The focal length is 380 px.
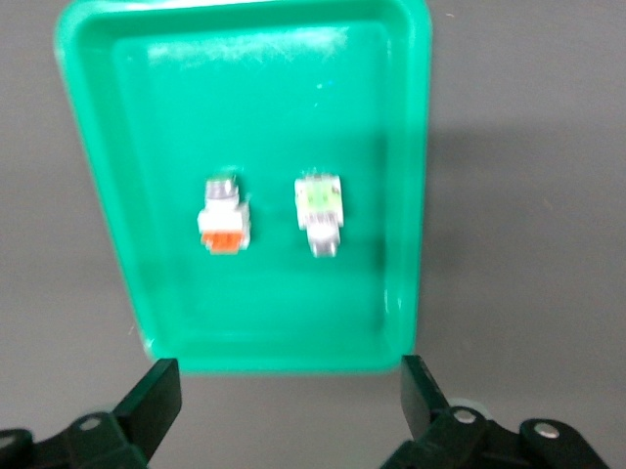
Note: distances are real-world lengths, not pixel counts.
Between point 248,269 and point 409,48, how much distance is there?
0.761 ft

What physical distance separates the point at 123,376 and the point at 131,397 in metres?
0.368

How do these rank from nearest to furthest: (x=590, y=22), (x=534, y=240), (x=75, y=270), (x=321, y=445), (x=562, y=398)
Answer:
(x=590, y=22), (x=534, y=240), (x=75, y=270), (x=562, y=398), (x=321, y=445)

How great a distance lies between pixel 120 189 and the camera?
1.037 ft

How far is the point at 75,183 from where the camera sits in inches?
13.35

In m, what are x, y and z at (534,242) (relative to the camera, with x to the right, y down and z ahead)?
(0.198, 0.004, 0.341)

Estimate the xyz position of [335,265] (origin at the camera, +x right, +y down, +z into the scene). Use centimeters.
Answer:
(1.8, 2.5, 36.0)

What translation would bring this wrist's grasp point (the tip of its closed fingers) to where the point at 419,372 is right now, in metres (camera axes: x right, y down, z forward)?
(0.047, -0.015, -0.031)

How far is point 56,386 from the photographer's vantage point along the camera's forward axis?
17.52 inches

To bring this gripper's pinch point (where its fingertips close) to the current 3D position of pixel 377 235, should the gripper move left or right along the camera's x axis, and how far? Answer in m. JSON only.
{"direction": "right", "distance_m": 0.066}

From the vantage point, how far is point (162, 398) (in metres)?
0.135

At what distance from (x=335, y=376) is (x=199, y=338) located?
6.06 inches

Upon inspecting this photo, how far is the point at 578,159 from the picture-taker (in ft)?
1.013

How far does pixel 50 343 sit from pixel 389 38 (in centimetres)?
46.1

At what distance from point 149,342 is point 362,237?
0.232 meters

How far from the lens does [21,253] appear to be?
0.372 meters

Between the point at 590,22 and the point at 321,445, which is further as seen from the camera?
the point at 321,445

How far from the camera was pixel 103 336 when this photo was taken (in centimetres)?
41.0

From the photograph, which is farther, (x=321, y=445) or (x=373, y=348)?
(x=321, y=445)

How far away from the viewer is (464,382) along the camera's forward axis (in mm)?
412

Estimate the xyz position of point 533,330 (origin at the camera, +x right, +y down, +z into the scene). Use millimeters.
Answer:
(220, 93, 380)

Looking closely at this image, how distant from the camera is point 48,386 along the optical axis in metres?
0.446

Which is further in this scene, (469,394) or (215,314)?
(469,394)

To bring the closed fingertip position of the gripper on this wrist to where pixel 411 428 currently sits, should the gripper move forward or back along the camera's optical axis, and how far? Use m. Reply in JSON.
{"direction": "back", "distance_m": 0.027}

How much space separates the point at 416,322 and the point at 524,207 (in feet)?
0.489

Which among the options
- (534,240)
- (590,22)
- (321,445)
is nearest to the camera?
(590,22)

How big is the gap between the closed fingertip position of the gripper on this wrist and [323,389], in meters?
0.284
